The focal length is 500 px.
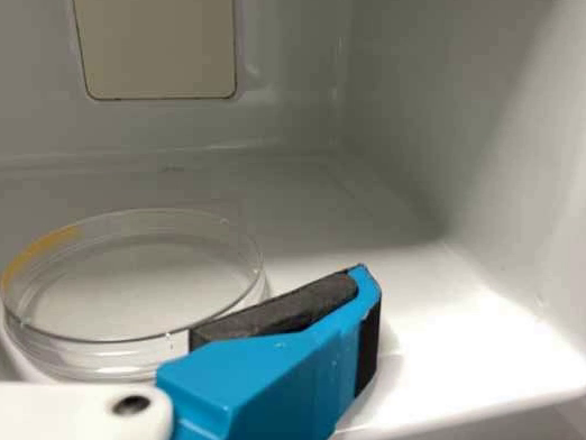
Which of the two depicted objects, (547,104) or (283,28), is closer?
(547,104)

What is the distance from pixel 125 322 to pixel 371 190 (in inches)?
7.46

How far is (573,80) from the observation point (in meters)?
0.175

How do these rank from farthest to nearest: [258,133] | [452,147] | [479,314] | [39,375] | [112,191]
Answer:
[258,133]
[112,191]
[452,147]
[479,314]
[39,375]

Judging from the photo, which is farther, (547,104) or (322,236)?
(322,236)

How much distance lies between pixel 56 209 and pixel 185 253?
4.26 inches

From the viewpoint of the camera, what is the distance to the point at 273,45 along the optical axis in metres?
0.370

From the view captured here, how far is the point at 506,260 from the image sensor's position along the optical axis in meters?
0.220

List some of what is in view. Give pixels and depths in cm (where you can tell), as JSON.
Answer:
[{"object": "clear round petri dish", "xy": [133, 287]}, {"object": "incubator", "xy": [468, 328], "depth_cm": 20.6}]

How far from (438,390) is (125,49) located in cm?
29.7

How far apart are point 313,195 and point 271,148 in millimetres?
90

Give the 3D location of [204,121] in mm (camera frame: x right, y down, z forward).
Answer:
(-67, -74, 383)

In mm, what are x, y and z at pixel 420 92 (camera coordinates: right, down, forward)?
(72, -72, 287)

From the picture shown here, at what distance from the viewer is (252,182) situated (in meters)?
0.345

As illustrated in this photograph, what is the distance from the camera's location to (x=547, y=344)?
19.3 cm

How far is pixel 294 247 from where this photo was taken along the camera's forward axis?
266 mm

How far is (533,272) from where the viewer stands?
0.667 ft

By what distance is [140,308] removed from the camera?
20.9cm
